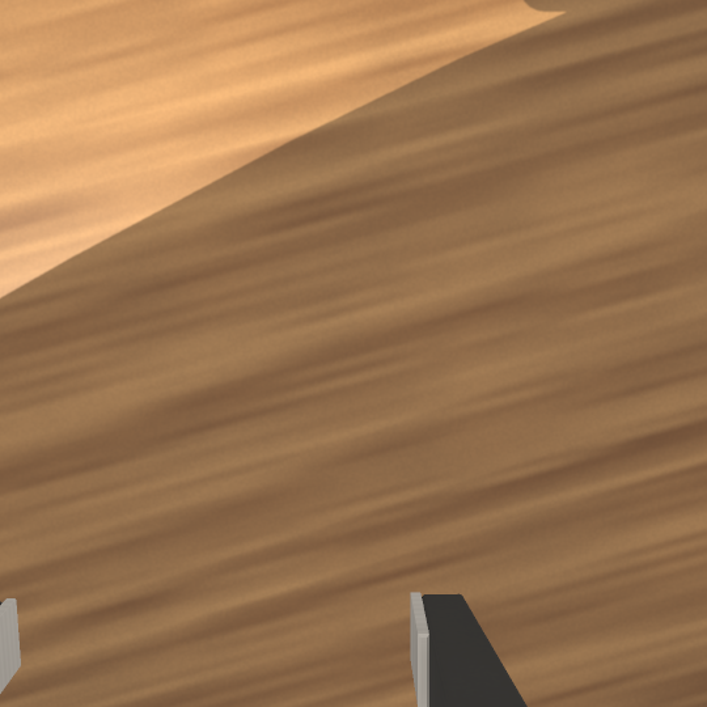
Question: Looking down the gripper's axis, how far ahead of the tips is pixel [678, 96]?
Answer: About 3.9 cm.

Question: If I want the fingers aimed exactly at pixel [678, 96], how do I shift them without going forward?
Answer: Right 8.7 cm, up 9.1 cm.

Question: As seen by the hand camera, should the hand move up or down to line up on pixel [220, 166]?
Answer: Up.

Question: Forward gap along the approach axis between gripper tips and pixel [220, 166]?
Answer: About 3.6 cm.

